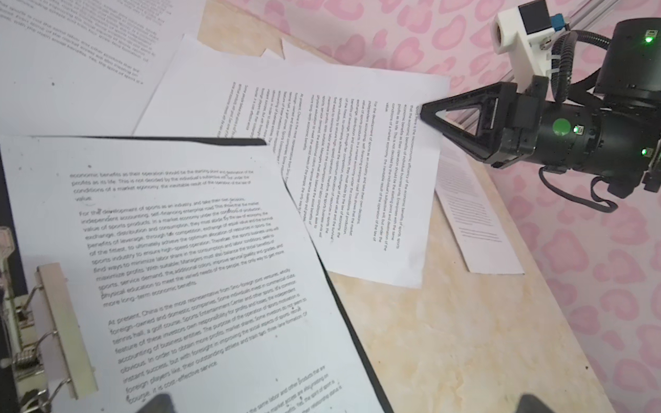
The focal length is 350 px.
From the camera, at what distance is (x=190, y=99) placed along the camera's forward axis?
354 mm

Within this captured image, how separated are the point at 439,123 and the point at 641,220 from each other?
570 millimetres

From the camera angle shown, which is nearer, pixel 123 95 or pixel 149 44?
pixel 123 95

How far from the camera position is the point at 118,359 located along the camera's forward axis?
0.679 ft

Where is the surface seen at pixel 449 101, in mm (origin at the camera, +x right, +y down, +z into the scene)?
(121, -100, 355)

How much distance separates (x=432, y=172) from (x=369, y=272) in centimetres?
12.4

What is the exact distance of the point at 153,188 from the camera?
277 mm

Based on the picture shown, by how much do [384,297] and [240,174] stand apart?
19.2cm

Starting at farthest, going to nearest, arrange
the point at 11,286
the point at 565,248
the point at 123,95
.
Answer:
the point at 565,248 → the point at 123,95 → the point at 11,286

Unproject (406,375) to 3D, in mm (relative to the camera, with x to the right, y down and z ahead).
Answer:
(74, 155, 340)

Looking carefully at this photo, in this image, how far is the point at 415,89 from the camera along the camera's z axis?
387mm

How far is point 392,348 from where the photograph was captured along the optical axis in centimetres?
34.7

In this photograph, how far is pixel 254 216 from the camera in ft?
1.056

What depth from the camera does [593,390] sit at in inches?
22.74

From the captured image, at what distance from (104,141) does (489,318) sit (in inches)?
19.34

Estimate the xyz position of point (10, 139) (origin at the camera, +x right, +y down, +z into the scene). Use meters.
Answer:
(-0.205, -0.040, 0.233)

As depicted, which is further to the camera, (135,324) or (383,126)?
(383,126)

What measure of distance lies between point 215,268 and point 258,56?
0.300 m

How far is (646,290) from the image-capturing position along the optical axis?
0.633 metres

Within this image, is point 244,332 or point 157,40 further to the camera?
point 157,40

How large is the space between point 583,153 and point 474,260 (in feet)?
0.868

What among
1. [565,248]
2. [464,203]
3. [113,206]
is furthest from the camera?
[565,248]

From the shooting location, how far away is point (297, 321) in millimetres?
294
